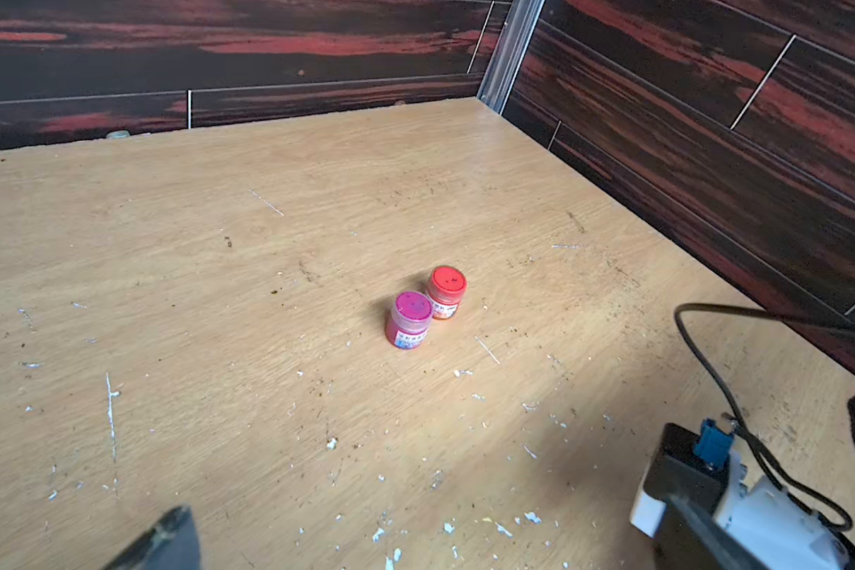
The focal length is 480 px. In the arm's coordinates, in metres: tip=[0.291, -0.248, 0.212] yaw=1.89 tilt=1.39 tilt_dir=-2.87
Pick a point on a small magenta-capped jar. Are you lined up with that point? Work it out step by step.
Small magenta-capped jar: at (409, 315)
Where the gripper would land if lowered straight down: below the image
Offset right in the image ~ 0.032 m
Offset up in the image ~ 0.222 m
Image right, in the arm's axes = (cos(yaw), sin(yaw)) = (cos(1.89), sin(1.89)) = (-0.314, 0.949)
Image up, in the arm's axes = (-sin(yaw), cos(yaw)) = (-0.949, -0.314)
Move = offset right * image right + offset up * image up = 0.032 * (-0.314, 0.949) + 0.222 * (-0.949, -0.314) = (-0.221, -0.039) m
Goal = tip + move = (0.291, -0.248) + (-0.221, -0.039) = (0.070, -0.287) m
Length of the move = sqrt((-0.221)**2 + (-0.039)**2) = 0.224 m
Lined up (within 0.02 m)? 0.224 >= 0.02, so no
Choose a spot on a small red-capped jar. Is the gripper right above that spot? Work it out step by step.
Small red-capped jar: at (446, 286)
Where the gripper would land if lowered straight down: below the image
Offset right in the image ~ 0.065 m
Offset up in the image ~ 0.264 m
Image right, in the arm's axes = (cos(yaw), sin(yaw)) = (cos(1.89), sin(1.89)) = (-0.314, 0.949)
Image up, in the arm's axes = (-sin(yaw), cos(yaw)) = (-0.949, -0.314)
Move = offset right * image right + offset up * image up = 0.065 * (-0.314, 0.949) + 0.264 * (-0.949, -0.314) = (-0.271, -0.021) m
Goal = tip + move = (0.291, -0.248) + (-0.271, -0.021) = (0.020, -0.269) m
Length of the move = sqrt((-0.271)**2 + (-0.021)**2) = 0.272 m
Lined up (within 0.02 m)? 0.272 >= 0.02, so no
